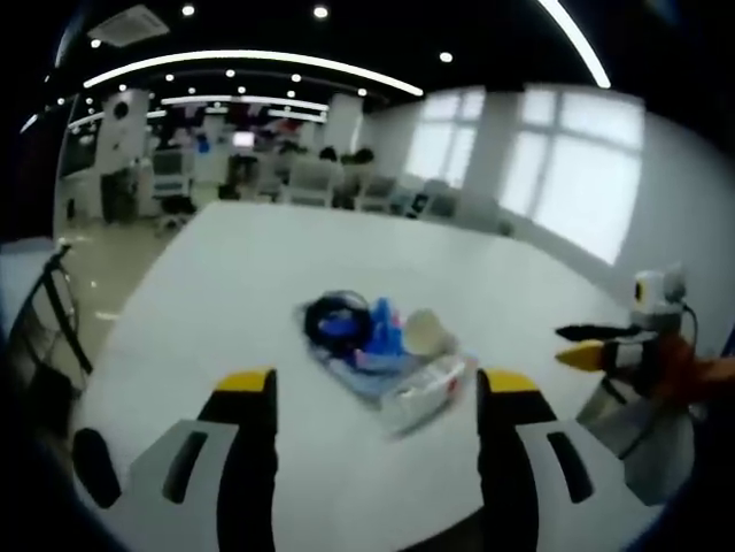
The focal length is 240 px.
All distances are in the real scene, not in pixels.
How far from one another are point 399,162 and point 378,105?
242.9cm

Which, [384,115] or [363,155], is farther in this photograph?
[384,115]

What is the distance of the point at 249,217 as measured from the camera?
0.80 m

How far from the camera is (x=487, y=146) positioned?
2.82 meters

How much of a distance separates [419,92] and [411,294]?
4828mm

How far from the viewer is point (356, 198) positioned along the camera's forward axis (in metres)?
2.65

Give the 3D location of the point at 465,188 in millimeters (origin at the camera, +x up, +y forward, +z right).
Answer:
(1199, 3236, 1300)

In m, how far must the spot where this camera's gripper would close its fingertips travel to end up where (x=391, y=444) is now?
0.18

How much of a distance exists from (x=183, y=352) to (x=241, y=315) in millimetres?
127

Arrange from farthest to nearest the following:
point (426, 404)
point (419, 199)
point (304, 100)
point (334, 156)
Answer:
point (304, 100)
point (419, 199)
point (334, 156)
point (426, 404)

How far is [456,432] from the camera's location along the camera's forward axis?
0.833 feet

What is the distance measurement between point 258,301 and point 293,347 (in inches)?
5.09

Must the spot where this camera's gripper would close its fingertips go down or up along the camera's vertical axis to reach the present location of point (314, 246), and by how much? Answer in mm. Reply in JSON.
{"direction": "up", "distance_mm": 120}

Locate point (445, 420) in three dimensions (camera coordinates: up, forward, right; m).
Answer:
(-0.198, 0.272, 0.092)

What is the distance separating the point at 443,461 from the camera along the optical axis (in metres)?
0.21

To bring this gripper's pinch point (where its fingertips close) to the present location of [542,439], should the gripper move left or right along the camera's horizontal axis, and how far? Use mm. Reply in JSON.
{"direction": "right", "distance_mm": 50}

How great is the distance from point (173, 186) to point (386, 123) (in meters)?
5.02

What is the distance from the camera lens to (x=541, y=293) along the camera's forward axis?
799mm

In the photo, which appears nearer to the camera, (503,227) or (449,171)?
(503,227)

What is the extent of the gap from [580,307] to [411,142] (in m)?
4.54

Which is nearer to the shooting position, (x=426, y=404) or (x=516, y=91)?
(x=426, y=404)

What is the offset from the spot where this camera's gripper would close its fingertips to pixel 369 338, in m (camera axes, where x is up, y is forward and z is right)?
(-0.049, 0.224, -0.007)

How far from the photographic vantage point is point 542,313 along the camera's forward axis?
0.64 meters

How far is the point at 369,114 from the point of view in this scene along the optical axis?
5.89 meters

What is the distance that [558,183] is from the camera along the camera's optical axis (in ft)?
6.39

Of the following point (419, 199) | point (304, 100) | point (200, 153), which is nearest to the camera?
point (419, 199)

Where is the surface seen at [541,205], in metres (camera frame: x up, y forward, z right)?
(0.720, 2.171, 1.820)
